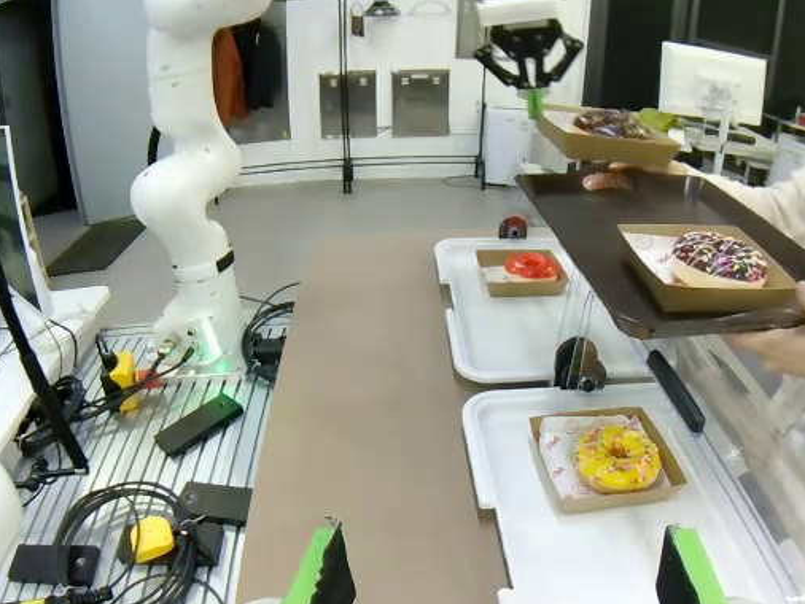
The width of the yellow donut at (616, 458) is 89 millimetres.
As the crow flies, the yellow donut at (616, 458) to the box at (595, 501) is 57 millimetres.
